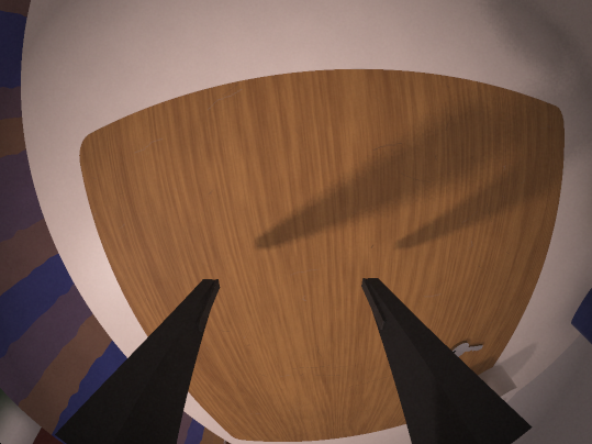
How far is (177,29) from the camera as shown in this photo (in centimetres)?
8.0

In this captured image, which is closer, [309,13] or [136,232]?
[309,13]

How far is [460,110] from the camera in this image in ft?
0.31

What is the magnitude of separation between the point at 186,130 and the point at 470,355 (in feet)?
1.03

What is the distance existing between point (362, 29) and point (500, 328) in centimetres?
28.5

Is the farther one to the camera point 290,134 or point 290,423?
point 290,423

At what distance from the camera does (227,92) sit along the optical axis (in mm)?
94

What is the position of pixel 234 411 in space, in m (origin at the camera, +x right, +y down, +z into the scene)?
(-0.069, 0.213, 0.194)

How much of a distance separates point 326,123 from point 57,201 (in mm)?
201

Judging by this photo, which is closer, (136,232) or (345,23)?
(345,23)

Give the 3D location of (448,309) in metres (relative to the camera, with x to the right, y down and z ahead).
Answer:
(0.115, 0.067, 0.141)

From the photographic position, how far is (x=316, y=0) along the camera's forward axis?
0.08m

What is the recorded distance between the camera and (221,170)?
107mm

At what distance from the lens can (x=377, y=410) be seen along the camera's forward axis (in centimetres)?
19.7

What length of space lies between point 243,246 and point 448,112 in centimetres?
13.3

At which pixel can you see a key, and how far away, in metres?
[465, 346], 0.157 metres

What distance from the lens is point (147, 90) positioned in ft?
0.30

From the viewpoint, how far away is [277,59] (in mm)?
89
